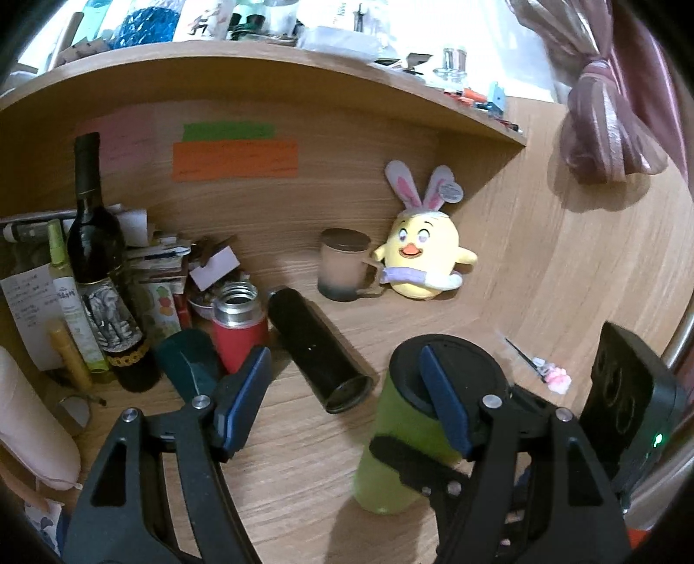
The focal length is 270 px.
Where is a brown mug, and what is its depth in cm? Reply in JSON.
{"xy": [343, 265], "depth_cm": 45.4}
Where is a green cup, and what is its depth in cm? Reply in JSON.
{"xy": [404, 438], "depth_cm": 11.1}
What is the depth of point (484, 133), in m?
0.36
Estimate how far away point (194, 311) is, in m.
0.38
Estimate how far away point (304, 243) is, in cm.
49.5
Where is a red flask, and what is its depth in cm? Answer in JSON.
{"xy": [239, 326], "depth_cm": 24.0}
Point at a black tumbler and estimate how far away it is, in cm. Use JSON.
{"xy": [317, 347], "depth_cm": 30.0}
